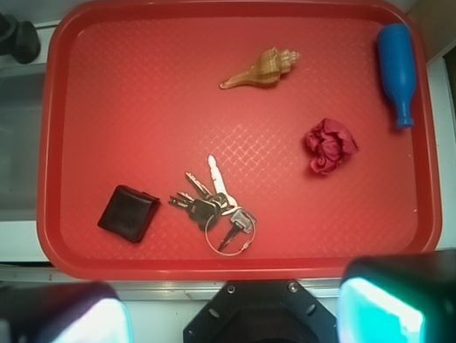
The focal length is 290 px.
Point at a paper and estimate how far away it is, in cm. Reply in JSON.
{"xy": [328, 146], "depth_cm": 26.2}
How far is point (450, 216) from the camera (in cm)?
30.0
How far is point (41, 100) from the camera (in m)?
0.301
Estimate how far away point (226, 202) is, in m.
0.290
